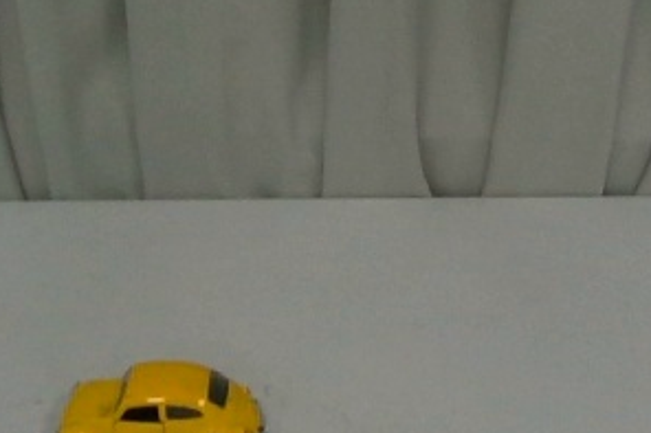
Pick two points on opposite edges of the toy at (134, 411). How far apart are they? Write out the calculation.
Physical span ≈ 9.9 cm
Opposite edges: (64, 413), (257, 409)
Span in the image = √((257 − 64)² + (413 − 409)²) = 193 px
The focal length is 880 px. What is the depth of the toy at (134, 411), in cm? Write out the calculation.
Distance = focal length × physical span ÷ span in the image = 880 × 9.9 ÷ 193 = 45.1 cm
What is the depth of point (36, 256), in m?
0.652
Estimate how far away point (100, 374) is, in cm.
52.6
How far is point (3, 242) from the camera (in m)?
0.673
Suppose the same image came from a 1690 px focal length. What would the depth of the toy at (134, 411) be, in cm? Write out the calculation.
Distance = focal length × physical span ÷ span in the image = 1690 × 9.9 ÷ 193 = 86.7 cm
